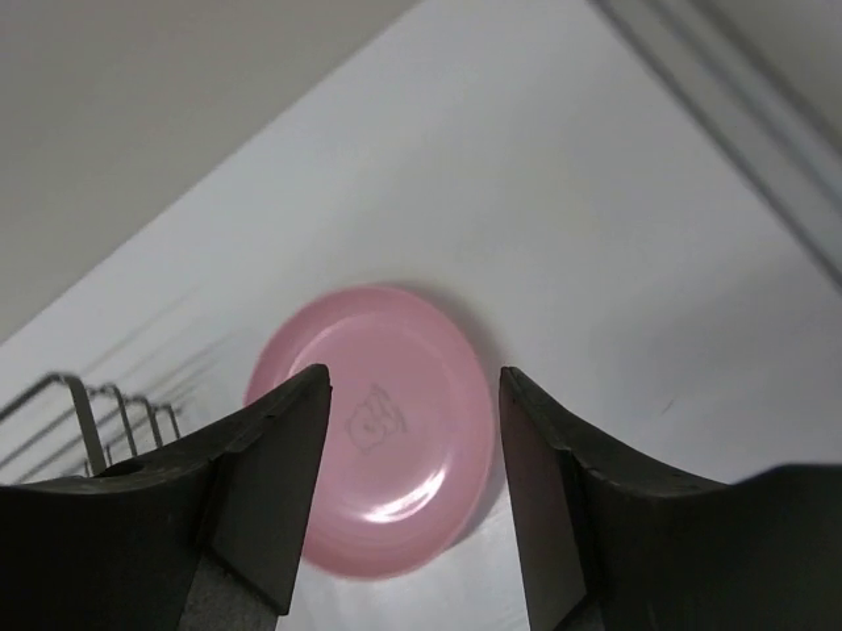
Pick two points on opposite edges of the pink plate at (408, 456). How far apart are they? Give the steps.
Real size ≈ 19.7 cm
Opposite edges: (329, 294), (429, 559)
Apparent size = √((429 − 329)² + (559 − 294)²) = 283 px
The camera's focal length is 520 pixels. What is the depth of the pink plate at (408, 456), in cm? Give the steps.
Distance = focal length × real size ÷ apparent size = 520 × 19.7 ÷ 283 = 36.2 cm
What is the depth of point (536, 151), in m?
0.370
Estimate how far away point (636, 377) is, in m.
0.318
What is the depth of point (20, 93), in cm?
35.9
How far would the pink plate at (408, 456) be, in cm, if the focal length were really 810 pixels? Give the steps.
Distance = focal length × real size ÷ apparent size = 810 × 19.7 ÷ 283 = 56.4 cm
